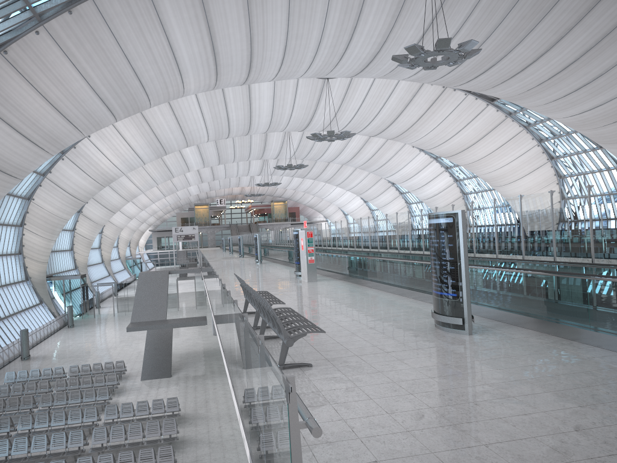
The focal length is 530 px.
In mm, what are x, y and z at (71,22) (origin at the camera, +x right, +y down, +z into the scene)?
(-10256, -9057, 23113)

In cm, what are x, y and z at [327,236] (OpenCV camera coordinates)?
(95, 26, 2684)

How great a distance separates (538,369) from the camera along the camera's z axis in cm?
595

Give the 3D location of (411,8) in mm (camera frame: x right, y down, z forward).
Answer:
(5407, -11649, 27957)

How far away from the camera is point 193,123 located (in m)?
44.9

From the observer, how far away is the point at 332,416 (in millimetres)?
4810

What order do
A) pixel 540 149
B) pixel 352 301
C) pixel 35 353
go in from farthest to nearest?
1. pixel 540 149
2. pixel 35 353
3. pixel 352 301

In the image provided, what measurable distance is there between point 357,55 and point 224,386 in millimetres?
20062

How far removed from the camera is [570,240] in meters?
9.54

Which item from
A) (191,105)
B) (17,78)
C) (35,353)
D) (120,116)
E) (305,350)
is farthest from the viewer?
(191,105)

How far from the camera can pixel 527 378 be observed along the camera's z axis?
18.5 ft

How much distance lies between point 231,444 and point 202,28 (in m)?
19.2

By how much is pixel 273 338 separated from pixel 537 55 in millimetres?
29785

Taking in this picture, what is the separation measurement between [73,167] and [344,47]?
80.6 ft

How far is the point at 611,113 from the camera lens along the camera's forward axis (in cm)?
3530

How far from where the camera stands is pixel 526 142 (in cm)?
4997

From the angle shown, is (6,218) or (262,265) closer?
(262,265)

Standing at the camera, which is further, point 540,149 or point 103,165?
point 540,149

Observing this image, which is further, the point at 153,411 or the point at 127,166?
the point at 127,166

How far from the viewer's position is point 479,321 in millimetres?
9139

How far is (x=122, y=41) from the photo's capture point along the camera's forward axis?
25.0 meters

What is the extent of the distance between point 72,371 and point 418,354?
23.7 m

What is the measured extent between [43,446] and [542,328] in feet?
50.5
